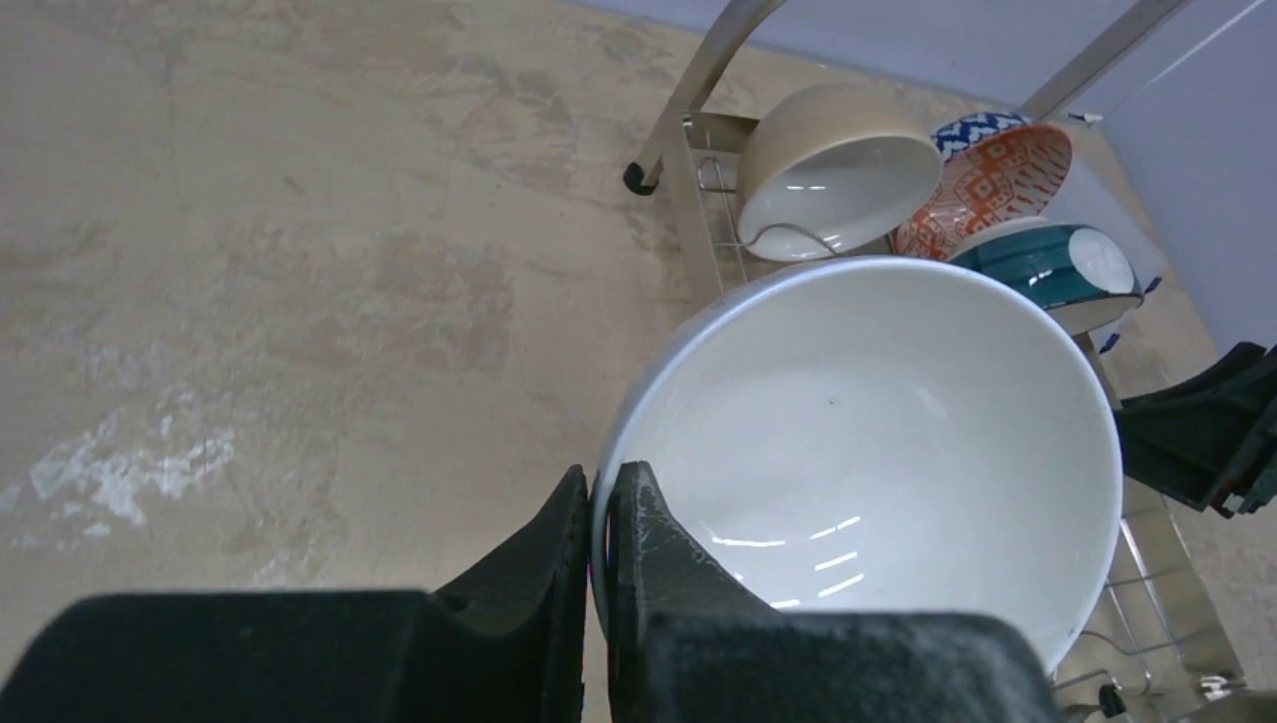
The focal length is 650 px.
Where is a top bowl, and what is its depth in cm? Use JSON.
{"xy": [875, 440], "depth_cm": 17.0}
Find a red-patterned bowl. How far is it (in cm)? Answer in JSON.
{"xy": [1003, 176], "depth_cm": 44.1}
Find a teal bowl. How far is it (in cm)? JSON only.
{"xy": [1057, 262], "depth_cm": 33.6}
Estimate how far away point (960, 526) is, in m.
0.166
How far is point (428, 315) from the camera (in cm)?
34.0
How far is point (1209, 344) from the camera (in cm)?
64.8
